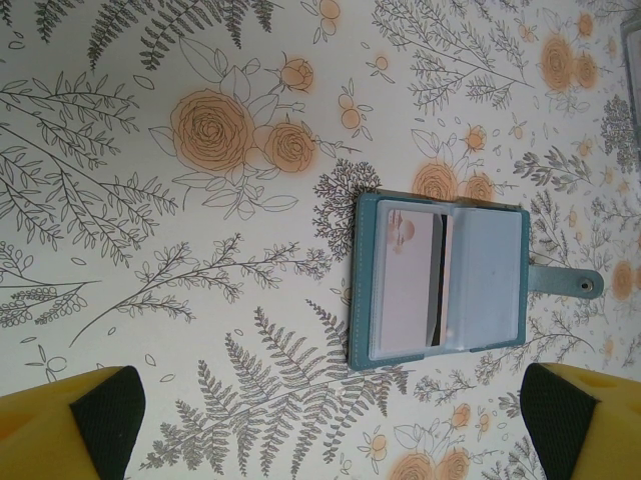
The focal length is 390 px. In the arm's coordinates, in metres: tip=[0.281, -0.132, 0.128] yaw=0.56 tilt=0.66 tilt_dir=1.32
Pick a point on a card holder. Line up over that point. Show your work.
Card holder: pixel (442, 267)
Where the gripper would land: (216, 308)
Error right in the image ≈ 0.142 m
Error up in the image ≈ 0.014 m
Image right, in the arm's axes = (cos(yaw), sin(yaw)) = (cos(0.56), sin(0.56)) = (0.847, 0.531)
Image up, in the arm's axes = (-sin(yaw), cos(yaw)) = (-0.531, 0.847)
Move = error right · image right + error up · image up = 0.142 · (0.847, 0.531) + 0.014 · (-0.531, 0.847) = (0.113, 0.087) m
Target = tip + move = (0.281, -0.132) + (0.113, 0.087) = (0.394, -0.045) m
Length of the move = √(0.113² + 0.087²) = 0.143 m
Already lined up (within 0.02 m)? 0.143 ≥ 0.02, so no
